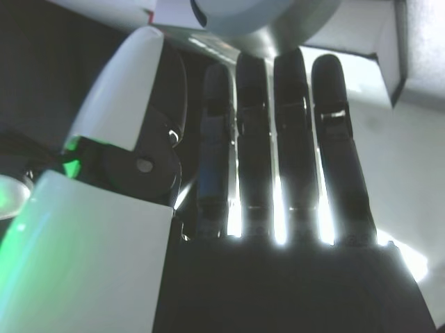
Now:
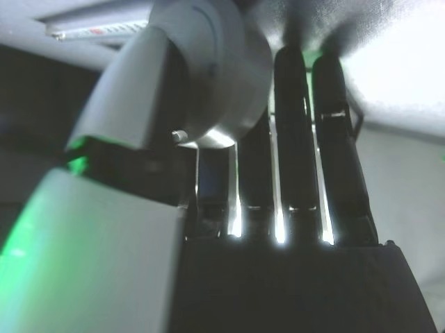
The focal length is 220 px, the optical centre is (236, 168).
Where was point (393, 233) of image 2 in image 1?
[410, 212]
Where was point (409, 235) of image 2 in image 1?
[427, 215]
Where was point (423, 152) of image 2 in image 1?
out of view
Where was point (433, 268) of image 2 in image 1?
out of view
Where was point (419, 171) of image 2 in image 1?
out of view
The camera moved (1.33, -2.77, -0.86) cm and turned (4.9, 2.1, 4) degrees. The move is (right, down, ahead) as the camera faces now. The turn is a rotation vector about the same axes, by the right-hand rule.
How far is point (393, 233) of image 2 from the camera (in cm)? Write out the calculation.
In image 1: (410, 212)
Lens distortion: too large to triangulate
Depth ≈ 36.0 cm
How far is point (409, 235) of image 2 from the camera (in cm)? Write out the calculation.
In image 1: (427, 215)
Lens distortion: too large to triangulate
Depth ≈ 34.7 cm
